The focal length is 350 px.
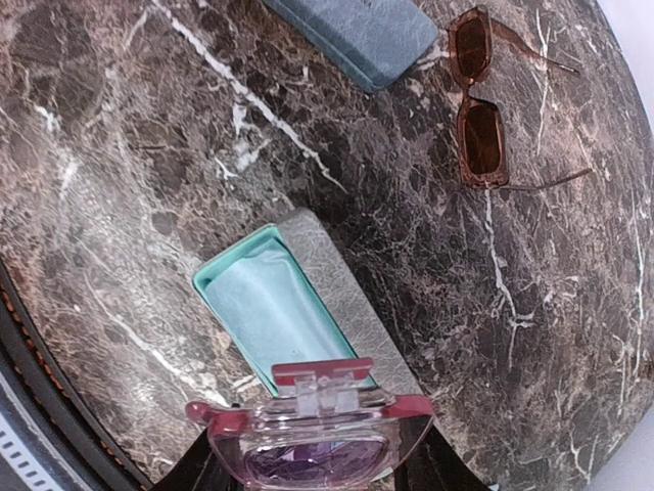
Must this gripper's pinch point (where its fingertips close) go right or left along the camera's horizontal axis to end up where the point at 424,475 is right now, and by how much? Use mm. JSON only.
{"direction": "right", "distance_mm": 21}

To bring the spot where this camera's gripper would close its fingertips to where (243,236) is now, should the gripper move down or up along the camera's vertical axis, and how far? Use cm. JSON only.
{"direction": "up", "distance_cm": 5.8}

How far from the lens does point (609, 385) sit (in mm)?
322

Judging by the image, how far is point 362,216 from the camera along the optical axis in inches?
9.23

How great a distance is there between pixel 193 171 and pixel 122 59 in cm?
10.0

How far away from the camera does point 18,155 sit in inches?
7.10

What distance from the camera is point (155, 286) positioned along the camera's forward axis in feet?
0.687

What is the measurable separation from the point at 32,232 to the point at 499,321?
0.369m

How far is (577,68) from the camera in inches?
10.82

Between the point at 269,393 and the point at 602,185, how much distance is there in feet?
1.269

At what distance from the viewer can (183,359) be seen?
0.709 feet

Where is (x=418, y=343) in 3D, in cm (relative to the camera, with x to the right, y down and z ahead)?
(7.6, 7.3, 25.1)

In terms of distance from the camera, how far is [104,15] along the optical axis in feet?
0.607

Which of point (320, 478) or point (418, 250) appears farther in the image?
point (418, 250)

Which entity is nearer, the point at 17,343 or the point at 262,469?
the point at 262,469

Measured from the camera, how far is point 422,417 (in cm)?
6.7

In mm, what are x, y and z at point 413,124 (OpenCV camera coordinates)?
(70, -88, 238)

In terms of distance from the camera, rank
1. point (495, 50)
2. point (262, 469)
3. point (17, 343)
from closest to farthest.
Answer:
point (262, 469) → point (17, 343) → point (495, 50)

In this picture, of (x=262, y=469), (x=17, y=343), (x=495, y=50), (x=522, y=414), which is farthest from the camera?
(x=522, y=414)

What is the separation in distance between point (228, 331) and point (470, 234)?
0.621ft

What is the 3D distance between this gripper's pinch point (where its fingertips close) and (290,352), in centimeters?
13.2

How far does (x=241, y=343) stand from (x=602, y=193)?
1.256ft

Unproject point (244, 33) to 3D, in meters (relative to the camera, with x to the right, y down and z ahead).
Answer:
(-0.050, -0.147, 0.209)

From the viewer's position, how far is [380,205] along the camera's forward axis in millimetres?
237

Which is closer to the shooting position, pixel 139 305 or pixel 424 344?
pixel 139 305

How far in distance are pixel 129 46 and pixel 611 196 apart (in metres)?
0.479

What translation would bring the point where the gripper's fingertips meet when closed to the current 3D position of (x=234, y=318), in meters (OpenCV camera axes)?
(-0.051, -0.008, 0.115)
